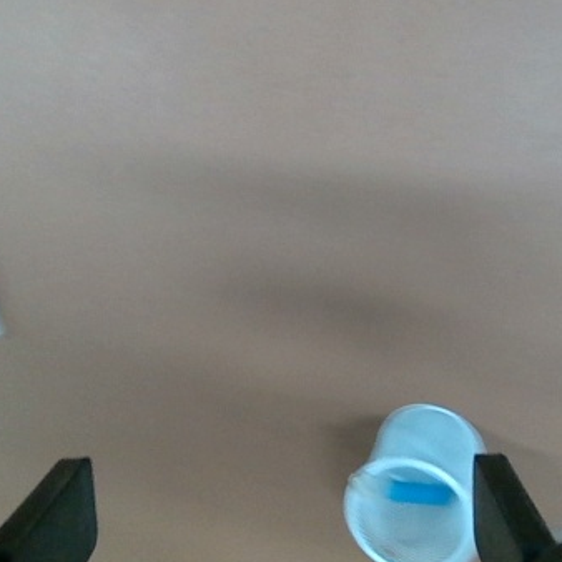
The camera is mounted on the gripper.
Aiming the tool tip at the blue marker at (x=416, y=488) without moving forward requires 81 mm right and 169 mm down.
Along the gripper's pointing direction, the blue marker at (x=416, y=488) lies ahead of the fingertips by 301 mm.
